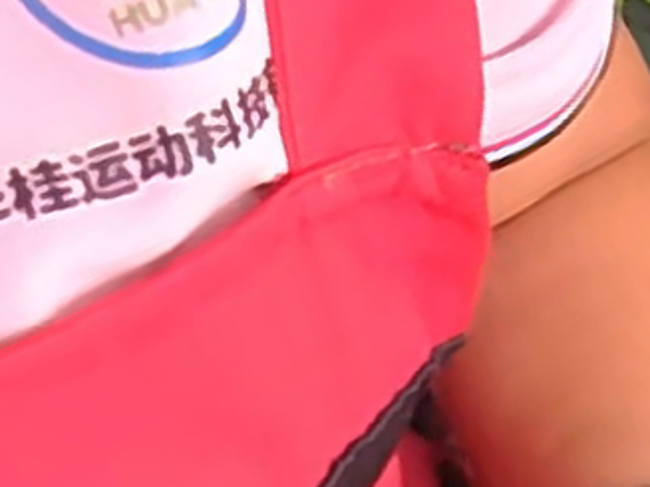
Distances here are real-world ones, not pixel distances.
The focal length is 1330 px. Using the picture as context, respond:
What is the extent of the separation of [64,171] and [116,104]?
0.039 feet

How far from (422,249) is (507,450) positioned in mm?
132

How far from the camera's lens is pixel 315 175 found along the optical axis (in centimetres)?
20.9

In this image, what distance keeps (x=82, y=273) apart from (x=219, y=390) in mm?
30

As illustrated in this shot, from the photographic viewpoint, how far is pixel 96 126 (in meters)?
0.191

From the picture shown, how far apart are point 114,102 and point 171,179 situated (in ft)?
0.043

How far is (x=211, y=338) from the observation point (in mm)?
203

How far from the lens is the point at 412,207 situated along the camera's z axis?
0.227 meters

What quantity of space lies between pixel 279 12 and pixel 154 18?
0.080 feet

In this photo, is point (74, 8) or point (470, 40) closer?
point (74, 8)

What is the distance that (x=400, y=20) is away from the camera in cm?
20.8

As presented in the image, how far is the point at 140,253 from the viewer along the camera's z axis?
192mm

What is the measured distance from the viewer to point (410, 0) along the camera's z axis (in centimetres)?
20.8

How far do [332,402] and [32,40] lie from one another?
0.257ft

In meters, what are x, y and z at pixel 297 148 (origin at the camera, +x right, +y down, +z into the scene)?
(-0.004, -0.015, 0.208)

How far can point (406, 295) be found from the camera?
0.238 metres

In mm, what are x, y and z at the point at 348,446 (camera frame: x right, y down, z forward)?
(4, 35, 232)

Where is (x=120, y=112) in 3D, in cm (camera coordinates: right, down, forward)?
(-2.8, -1.8, 19.0)

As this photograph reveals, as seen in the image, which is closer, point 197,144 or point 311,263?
point 197,144

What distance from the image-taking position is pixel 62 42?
18.9 centimetres
